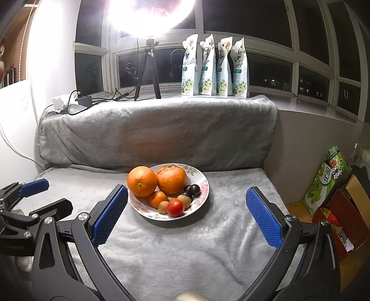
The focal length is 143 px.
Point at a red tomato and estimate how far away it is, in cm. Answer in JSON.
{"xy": [175, 208], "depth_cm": 23.0}
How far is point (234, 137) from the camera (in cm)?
35.0
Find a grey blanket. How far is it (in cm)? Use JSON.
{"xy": [185, 255], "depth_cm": 18.6}
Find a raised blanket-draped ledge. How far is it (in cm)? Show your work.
Location: (157, 136)
Opposite edges: (155, 99), (157, 164)
Size in the image = √((157 − 155)² + (164 − 99)²) = 65 px
Real size ≈ 17.1 cm
Distance = focal length × real size ÷ size in the image = 143 × 17.1 ÷ 65 = 37.6 cm
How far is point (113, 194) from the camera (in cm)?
9.1
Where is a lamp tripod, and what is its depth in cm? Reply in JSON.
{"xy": [155, 76], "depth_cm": 38.0}
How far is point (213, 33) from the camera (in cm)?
80.9
